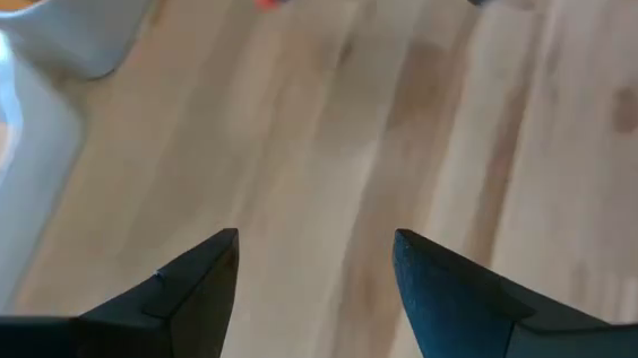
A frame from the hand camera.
Distance the end effector must still advance to draw level with the white bin located at (13, 97) in centimeters? Reply in plain English. -> For the fingertips to be even with the white bin located at (13, 97), the arm must advance 8.7 centimetres.
What move in the plane at right angles to the fingers makes the tool tip face the white bin located at (13, 97) head-on in centimeters? Reply in plain English. -> The end effector points straight at the white bin located at (13, 97) after shifting 14.7 centimetres left and 3.4 centimetres up.
